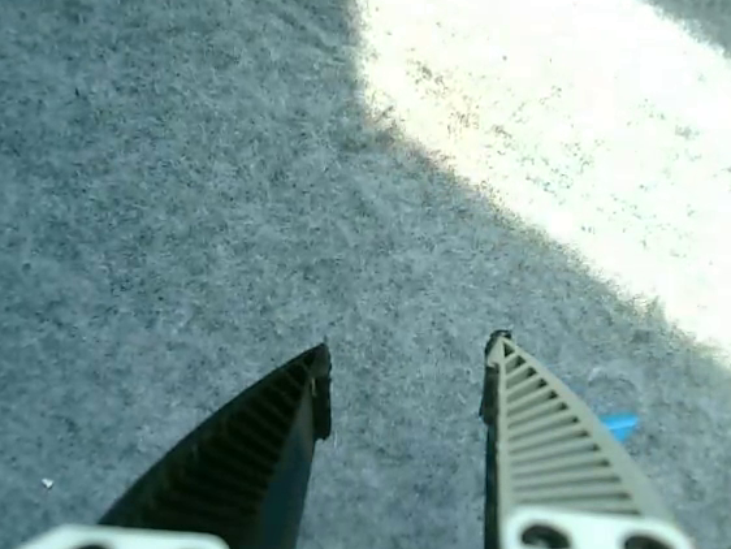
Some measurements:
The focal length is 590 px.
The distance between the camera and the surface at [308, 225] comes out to 166 mm.
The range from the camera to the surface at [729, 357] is 176 mm.
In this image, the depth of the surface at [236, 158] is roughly 165 mm.
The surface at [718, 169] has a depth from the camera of 177 mm.
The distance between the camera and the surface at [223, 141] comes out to 164 mm.
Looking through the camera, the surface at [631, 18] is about 175 mm away.
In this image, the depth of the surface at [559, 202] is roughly 172 mm.
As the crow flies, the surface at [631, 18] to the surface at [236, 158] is 124 mm.
